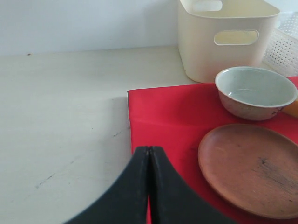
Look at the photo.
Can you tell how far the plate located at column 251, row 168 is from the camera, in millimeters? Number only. 298
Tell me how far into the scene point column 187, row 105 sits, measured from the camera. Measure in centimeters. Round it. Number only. 42
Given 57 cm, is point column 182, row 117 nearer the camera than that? yes
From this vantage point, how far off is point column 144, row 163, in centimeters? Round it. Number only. 10
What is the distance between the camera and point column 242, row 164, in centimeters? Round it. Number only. 30
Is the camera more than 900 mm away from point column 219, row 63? no
